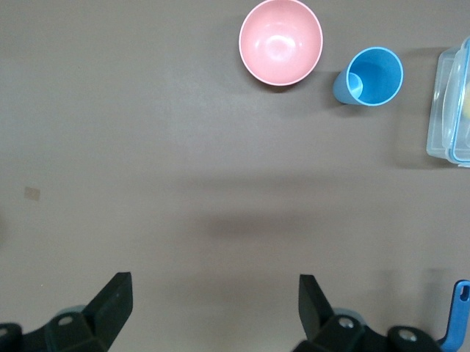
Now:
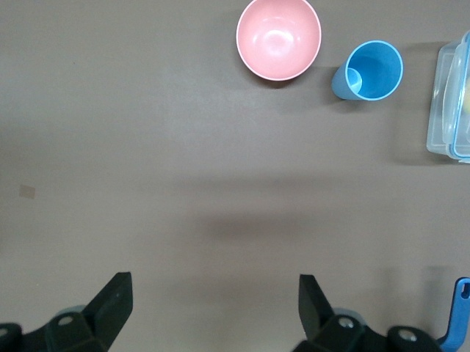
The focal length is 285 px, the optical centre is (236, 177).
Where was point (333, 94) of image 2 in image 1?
[334, 99]
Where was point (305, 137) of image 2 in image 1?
[306, 141]
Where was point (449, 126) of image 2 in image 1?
[449, 130]
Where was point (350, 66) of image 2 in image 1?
[351, 71]
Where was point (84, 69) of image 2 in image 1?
[88, 73]
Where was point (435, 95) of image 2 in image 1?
[435, 100]
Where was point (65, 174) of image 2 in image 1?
[70, 176]
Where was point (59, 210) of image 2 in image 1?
[64, 211]
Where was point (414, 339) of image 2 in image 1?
on the gripper
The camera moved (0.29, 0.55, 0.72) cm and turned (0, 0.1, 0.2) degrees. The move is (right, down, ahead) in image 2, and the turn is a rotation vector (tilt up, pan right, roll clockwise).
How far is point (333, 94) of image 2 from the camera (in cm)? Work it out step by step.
In image 1: (334, 99)
Lens distortion: small
Corrected for the turn = (334, 99) rotated by (0, -0.1, -0.2) degrees = (333, 99)
Disparity in y = 99 − 94 = 5 px, too small to triangulate
Estimated depth ≈ 50.8 cm
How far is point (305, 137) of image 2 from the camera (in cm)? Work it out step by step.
In image 1: (306, 141)
Lens distortion: small
Corrected for the turn = (306, 141) rotated by (0, -0.1, -0.2) degrees = (305, 141)
Disparity in y = 141 − 137 = 4 px, too small to triangulate
Estimated depth ≈ 52.0 cm
